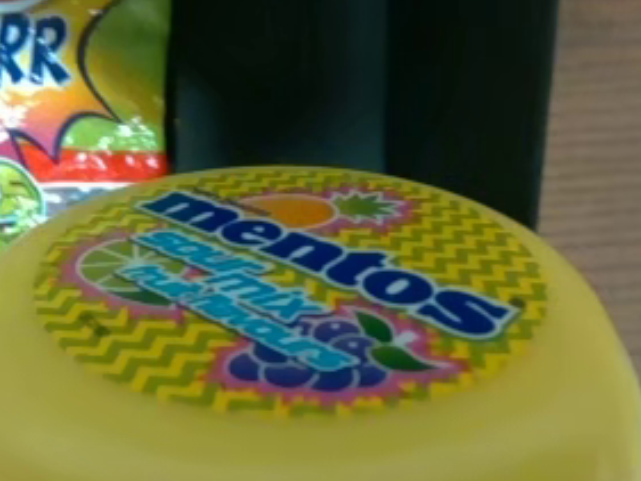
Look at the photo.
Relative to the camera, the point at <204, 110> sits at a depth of 160 mm.
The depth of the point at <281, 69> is 159 mm.
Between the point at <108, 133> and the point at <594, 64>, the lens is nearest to the point at <108, 133>.
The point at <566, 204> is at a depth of 184 mm.
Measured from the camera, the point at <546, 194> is 182 mm away.
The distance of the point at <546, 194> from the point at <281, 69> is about 72 mm.
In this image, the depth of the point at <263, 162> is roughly 166 mm.
